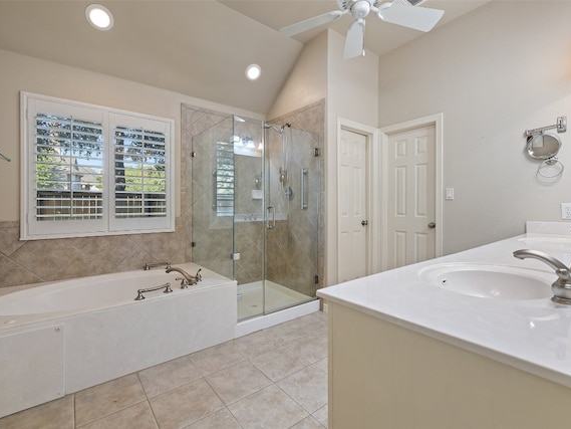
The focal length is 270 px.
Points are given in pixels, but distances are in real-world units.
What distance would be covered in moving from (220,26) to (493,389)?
3254 mm

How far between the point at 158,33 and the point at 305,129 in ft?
5.66

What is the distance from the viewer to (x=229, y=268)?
103 inches

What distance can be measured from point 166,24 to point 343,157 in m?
2.21

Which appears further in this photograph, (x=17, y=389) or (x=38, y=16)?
(x=38, y=16)

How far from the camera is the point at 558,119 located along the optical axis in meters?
2.16

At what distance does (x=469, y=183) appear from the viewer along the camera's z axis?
8.73 feet

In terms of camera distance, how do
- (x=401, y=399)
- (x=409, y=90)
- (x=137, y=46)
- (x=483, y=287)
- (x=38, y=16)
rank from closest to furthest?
(x=401, y=399), (x=483, y=287), (x=38, y=16), (x=137, y=46), (x=409, y=90)

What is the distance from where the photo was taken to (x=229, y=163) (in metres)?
2.85

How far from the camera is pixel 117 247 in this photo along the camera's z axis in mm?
2660

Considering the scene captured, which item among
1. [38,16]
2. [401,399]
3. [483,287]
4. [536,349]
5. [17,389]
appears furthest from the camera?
[38,16]

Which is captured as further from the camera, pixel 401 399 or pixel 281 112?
pixel 281 112

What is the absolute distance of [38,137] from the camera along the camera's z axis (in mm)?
2274

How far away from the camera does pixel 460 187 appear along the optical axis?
8.94 ft

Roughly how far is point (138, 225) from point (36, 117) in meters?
1.23

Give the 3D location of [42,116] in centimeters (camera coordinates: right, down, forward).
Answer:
(-210, -85, 230)

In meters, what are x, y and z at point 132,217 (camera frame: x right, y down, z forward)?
(-1.57, 0.03, 2.73)

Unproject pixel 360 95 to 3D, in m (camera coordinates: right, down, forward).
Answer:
(0.91, -1.43, 3.23)

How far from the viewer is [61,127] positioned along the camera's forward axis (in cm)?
236

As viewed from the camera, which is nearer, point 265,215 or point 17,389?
point 17,389

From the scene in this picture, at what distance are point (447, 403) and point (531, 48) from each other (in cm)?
304

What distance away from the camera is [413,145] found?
124 inches

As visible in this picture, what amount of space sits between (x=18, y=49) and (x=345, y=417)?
3.42 meters
